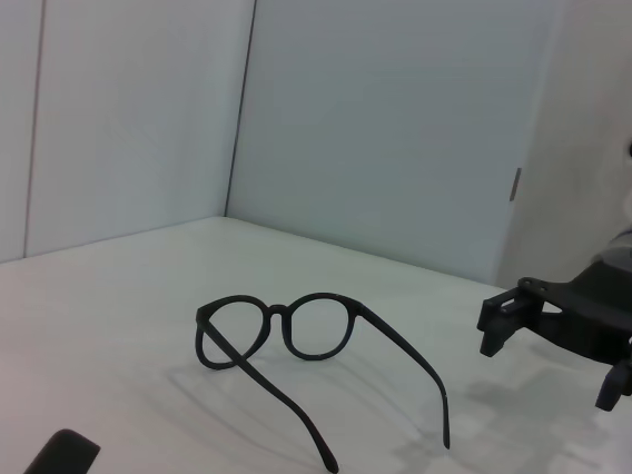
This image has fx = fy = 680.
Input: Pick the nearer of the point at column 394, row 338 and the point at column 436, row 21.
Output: the point at column 394, row 338
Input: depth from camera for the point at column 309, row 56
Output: 92.4 cm
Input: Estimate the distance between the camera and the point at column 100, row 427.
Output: 38.8 cm
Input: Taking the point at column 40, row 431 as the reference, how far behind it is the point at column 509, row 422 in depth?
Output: 12.2 cm
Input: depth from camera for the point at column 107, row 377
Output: 44.8 cm
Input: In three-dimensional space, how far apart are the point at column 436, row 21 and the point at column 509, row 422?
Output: 54.6 cm
